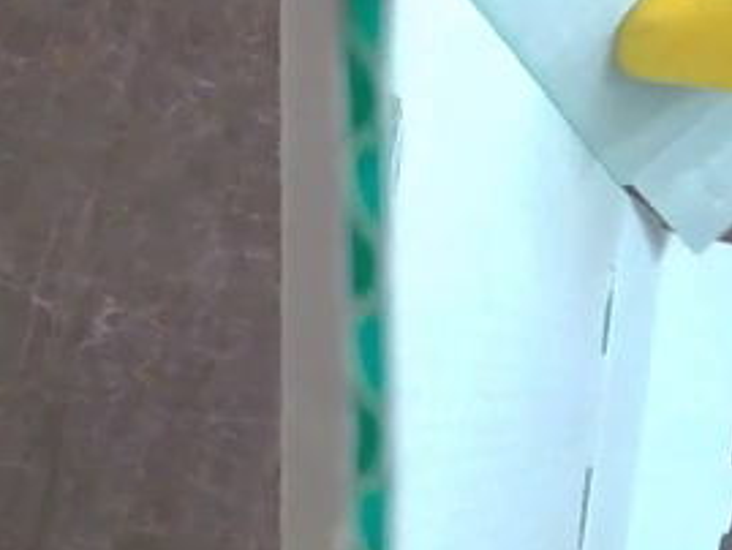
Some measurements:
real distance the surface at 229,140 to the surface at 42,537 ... 267 mm
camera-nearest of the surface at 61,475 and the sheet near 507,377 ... the sheet near 507,377
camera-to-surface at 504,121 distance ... 161 mm
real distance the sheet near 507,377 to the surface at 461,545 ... 29 mm
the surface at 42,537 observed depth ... 401 mm
